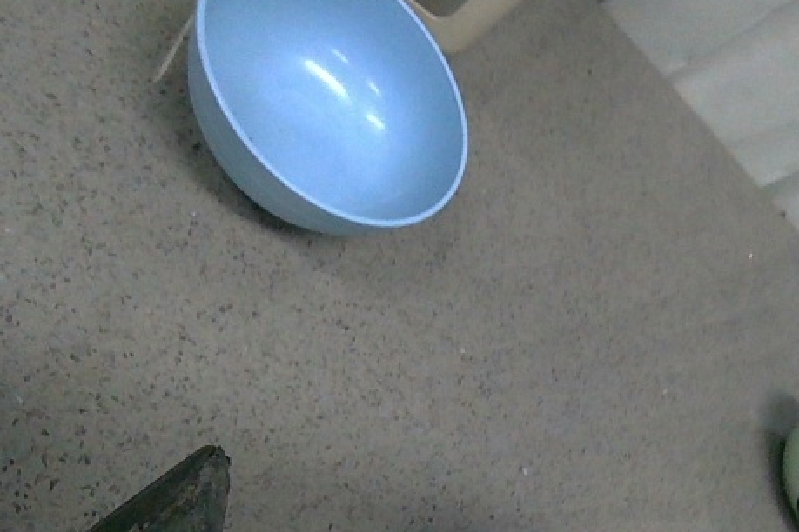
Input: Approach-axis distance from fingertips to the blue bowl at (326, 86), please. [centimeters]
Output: 29.2 cm forward.
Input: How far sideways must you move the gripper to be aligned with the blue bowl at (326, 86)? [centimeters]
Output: About 7.0 cm left.
